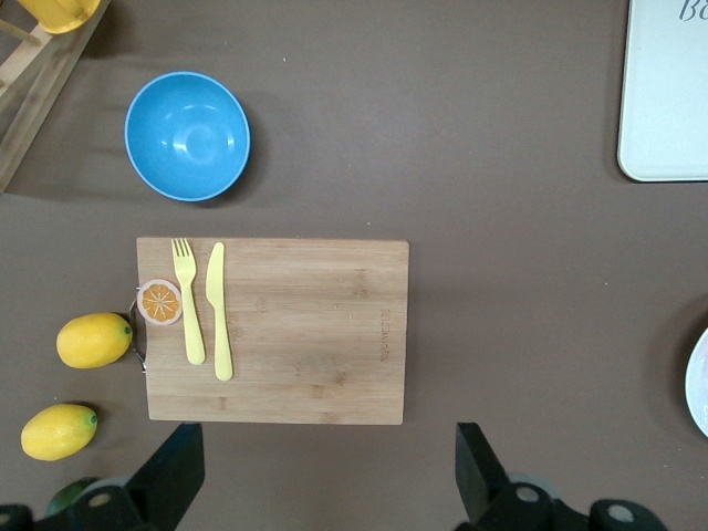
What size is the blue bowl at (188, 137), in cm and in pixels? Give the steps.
Real size ≈ 13.7 cm
Edge pixels: (187, 72), (187, 200)
Apparent size = 200 - 72 = 128 px
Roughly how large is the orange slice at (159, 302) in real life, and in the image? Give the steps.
Real size ≈ 5.8 cm
Edge pixels: (159, 279), (159, 324)
Apparent size = 324 - 279 = 45 px
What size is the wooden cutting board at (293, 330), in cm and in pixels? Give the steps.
Real size ≈ 32.7 cm
Edge pixels: (146, 328), (405, 333)
Apparent size = √((405 - 146)² + (333 - 328)²) = 259 px
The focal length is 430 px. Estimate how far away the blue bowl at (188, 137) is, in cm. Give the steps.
Distance = focal length · real size / apparent size = 430 · 13.7 / 128 = 46.0 cm
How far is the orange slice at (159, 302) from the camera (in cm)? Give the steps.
Distance = focal length · real size / apparent size = 430 · 5.8 / 45 = 55.4 cm
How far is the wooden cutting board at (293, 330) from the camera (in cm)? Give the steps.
Distance = focal length · real size / apparent size = 430 · 32.7 / 259 = 54.3 cm
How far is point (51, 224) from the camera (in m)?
0.532
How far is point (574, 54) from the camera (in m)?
0.496
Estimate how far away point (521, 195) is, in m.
0.522
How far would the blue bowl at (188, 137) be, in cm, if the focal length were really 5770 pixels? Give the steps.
Distance = focal length · real size / apparent size = 5770 · 13.7 / 128 = 617.6 cm
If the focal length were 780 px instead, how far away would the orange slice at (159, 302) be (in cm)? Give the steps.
Distance = focal length · real size / apparent size = 780 · 5.8 / 45 = 100.5 cm
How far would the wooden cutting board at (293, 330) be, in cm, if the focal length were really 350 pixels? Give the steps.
Distance = focal length · real size / apparent size = 350 · 32.7 / 259 = 44.2 cm
